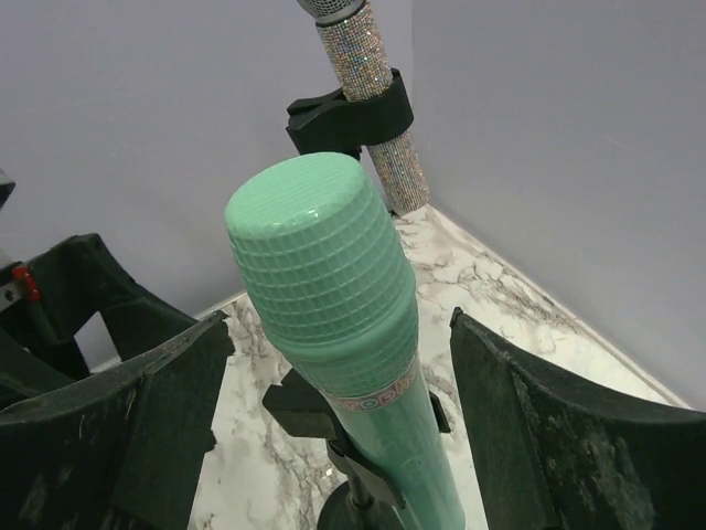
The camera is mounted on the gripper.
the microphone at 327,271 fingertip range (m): 0.057
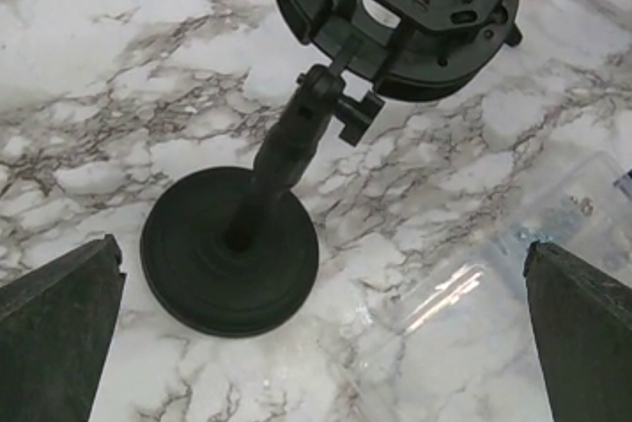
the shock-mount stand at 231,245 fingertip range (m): 0.276
